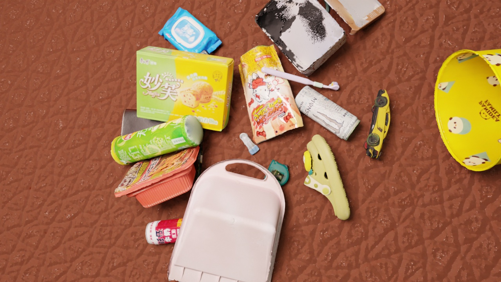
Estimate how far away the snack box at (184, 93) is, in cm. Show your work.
Opposite edges: (136, 81), (230, 95)
Real size across the line of sight ≈ 21.9 cm
Size in the image = √((230 − 136)² + (95 − 81)²) = 95 px
Focal length ≈ 360 px
Distance = focal length × real size ÷ size in the image = 360 × 21.9 ÷ 95 = 83.0 cm
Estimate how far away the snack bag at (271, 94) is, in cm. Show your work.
Opposite edges: (249, 50), (279, 134)
Real size across the line of sight ≈ 20.8 cm
Size in the image = √((279 − 249)² + (134 − 50)²) = 89 px
Distance = focal length × real size ÷ size in the image = 360 × 20.8 ÷ 89 = 84.1 cm
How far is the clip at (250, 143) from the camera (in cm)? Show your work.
Opposite edges: (241, 133), (255, 153)
Real size across the line of sight ≈ 5.9 cm
Size in the image = √((255 − 241)² + (153 − 133)²) = 24 px
Distance = focal length × real size ÷ size in the image = 360 × 5.9 ÷ 24 = 88.5 cm
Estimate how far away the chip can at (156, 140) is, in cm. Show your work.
Opposite edges: (110, 152), (202, 127)
Real size across the line of sight ≈ 21.6 cm
Size in the image = √((202 − 110)² + (152 − 127)²) = 95 px
Distance = focal length × real size ÷ size in the image = 360 × 21.6 ÷ 95 = 81.9 cm
